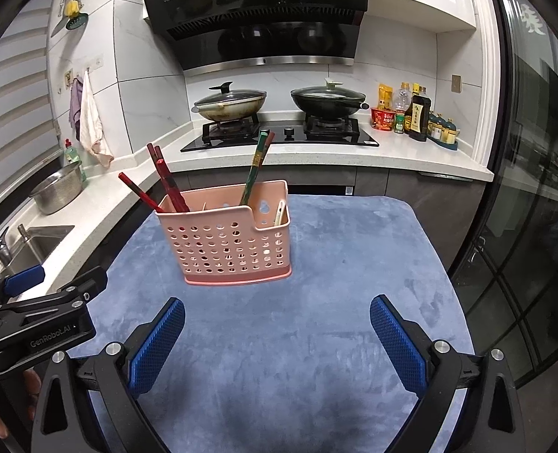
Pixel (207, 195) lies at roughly 34 cm from the camera.
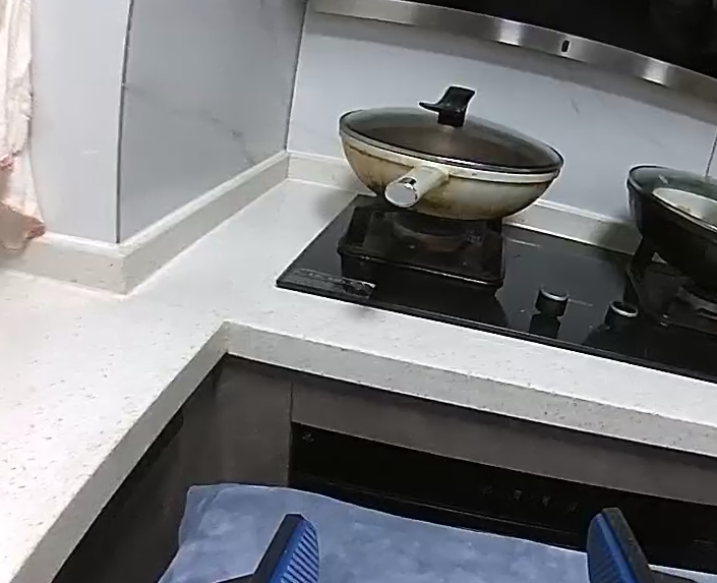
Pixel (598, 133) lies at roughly 105 cm from the camera.
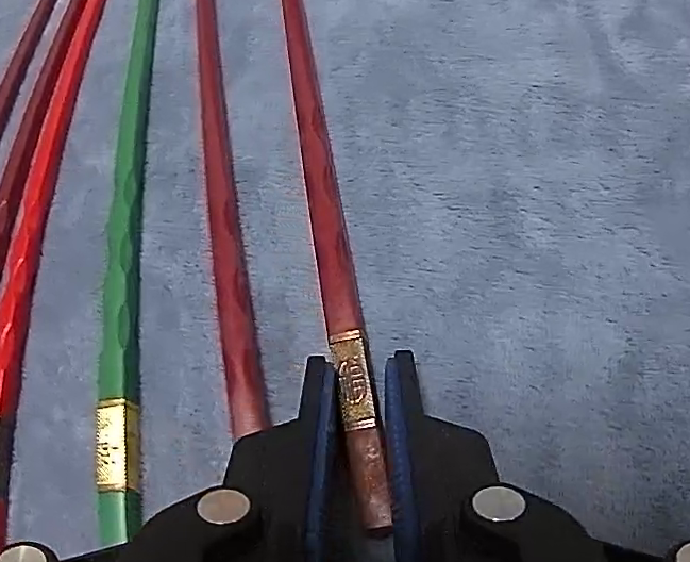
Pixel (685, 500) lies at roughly 11 cm from the camera.
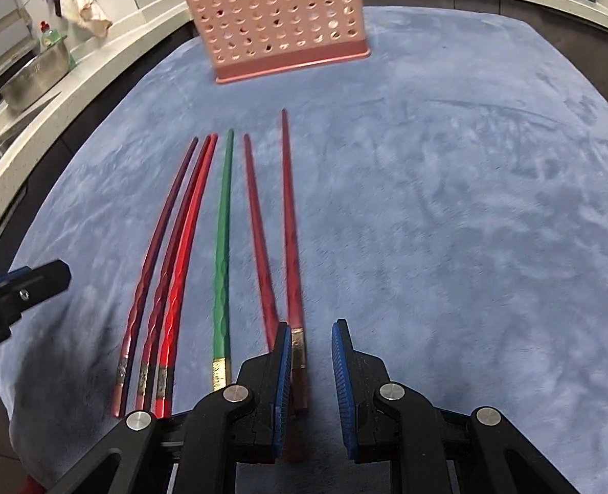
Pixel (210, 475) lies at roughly 5 cm from the camera.
